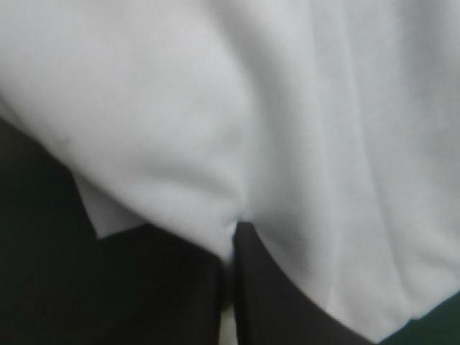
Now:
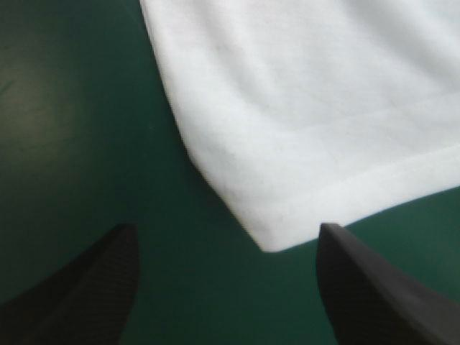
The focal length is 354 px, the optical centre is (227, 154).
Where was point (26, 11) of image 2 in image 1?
out of view
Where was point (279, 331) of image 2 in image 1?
out of view
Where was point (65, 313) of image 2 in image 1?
on the gripper
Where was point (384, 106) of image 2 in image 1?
[349, 199]
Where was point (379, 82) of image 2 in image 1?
[336, 174]
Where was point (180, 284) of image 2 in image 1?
out of view
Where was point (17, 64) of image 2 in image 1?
out of view
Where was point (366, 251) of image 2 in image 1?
on the gripper
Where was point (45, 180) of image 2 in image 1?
out of view
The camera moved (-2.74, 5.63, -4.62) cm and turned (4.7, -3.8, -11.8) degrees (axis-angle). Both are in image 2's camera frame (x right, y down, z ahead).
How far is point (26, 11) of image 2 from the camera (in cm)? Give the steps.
Match in image 1: out of view, so can't triangulate
Depth ~ 13.6 cm
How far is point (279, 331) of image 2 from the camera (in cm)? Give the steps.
Match in image 1: out of view, so can't triangulate
Depth ~ 19.1 cm
